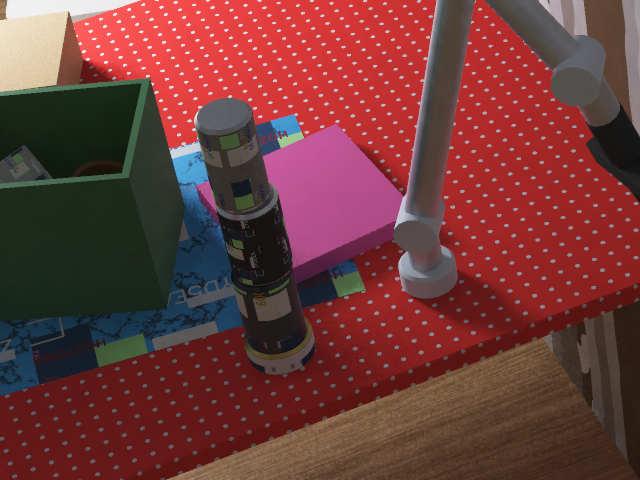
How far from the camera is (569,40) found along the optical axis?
7.310 feet

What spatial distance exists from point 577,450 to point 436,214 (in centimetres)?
88.3

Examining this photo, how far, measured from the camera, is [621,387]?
3093mm

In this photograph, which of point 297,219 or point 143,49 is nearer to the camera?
point 297,219

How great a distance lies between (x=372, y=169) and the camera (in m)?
2.714

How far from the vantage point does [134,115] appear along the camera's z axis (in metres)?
2.649

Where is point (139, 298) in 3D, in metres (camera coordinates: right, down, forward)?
(-0.230, 0.075, 2.603)

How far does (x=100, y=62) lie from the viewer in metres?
3.054

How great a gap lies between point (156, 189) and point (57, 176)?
18.7 centimetres

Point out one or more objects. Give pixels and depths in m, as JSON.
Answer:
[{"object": "can", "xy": [257, 242], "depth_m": 2.349}]

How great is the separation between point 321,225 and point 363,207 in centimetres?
6.1

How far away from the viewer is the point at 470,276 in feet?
8.420

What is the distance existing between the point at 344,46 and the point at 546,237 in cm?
53.8

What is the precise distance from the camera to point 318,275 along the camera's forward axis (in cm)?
261.3

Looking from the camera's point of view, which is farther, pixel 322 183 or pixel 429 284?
pixel 322 183

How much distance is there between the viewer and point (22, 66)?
2.920m

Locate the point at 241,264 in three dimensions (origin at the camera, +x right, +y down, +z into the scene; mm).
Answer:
(-91, 29, 2377)

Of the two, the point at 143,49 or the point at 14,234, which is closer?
the point at 14,234
